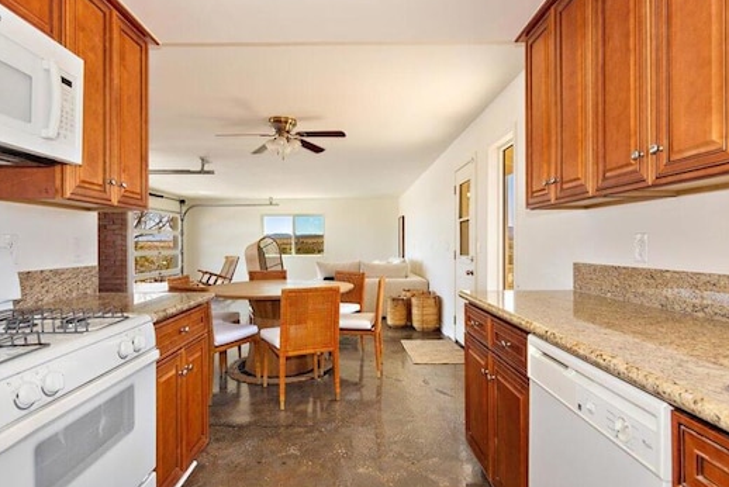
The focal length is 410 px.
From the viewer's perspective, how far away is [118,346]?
4.27ft

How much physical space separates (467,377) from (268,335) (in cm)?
159

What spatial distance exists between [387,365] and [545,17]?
10.1ft

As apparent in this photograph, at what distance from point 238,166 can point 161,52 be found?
3.60 m

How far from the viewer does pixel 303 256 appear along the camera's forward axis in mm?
10355

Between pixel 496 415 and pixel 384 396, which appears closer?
pixel 496 415

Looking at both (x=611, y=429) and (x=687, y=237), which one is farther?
(x=687, y=237)

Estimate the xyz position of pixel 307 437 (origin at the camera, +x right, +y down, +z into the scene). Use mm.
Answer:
(-354, 1184, 2545)

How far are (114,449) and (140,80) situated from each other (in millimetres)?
1706

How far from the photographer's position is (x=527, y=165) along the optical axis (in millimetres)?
2258

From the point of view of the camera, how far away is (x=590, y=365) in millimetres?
1089

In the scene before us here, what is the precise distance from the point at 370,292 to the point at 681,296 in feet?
14.7

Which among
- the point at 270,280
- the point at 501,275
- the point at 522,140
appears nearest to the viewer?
the point at 522,140

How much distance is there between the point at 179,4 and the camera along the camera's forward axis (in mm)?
1795

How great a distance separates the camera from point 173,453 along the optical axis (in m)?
1.82

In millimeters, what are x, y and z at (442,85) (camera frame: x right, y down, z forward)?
(574, -1179, 3098)

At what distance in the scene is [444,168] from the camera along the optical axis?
18.1ft

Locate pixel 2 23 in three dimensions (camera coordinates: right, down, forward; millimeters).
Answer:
(-1031, -625, 1126)

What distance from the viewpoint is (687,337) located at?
1191mm

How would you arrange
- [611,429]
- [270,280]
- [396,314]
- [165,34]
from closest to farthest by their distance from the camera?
[611,429], [165,34], [270,280], [396,314]

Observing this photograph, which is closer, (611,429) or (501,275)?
(611,429)

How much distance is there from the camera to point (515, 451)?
1591 millimetres

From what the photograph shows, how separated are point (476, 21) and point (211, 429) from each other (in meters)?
2.78
